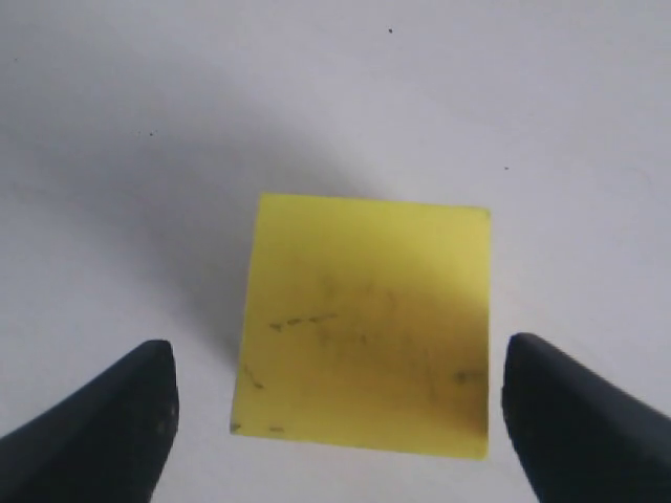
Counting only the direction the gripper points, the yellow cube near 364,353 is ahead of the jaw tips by 0.005 m.
